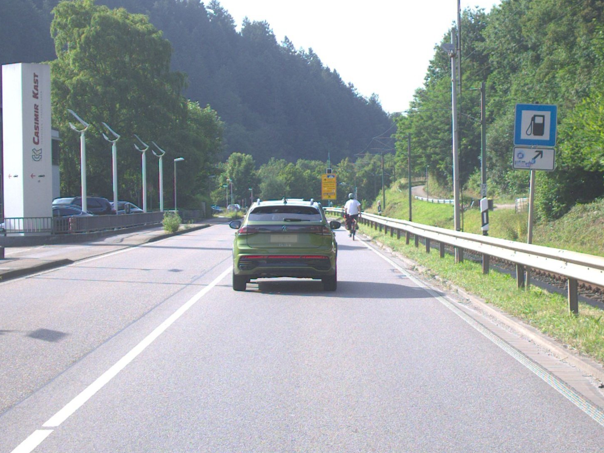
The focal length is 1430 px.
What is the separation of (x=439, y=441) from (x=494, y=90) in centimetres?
6605

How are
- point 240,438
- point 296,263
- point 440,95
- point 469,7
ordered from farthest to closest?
point 440,95 → point 469,7 → point 296,263 → point 240,438

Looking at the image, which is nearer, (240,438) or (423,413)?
(240,438)

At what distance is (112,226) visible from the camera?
53.9 metres

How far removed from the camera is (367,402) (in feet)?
35.9

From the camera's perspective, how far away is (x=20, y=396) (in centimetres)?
1097

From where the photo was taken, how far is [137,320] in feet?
57.5

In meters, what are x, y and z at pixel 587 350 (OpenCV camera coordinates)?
(2.73, 1.18, 13.68)

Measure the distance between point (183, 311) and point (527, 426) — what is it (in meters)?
10.0

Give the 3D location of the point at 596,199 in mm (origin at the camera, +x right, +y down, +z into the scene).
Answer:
(14059, -1270, 68271)

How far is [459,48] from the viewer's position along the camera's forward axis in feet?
95.2

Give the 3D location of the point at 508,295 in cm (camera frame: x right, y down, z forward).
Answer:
(292, 97, 2024)

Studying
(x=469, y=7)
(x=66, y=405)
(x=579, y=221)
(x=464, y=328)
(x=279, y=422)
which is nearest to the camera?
(x=279, y=422)

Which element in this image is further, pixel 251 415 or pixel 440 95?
pixel 440 95

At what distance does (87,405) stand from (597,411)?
12.2 ft

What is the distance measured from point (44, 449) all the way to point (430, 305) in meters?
12.4

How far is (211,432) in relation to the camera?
9.39 meters

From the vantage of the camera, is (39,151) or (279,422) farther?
(39,151)

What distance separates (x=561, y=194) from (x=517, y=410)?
197ft

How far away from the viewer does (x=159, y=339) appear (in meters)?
15.3

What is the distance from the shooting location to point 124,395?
434 inches

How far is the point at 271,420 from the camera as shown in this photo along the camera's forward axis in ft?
32.5

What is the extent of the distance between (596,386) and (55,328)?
24.1 ft
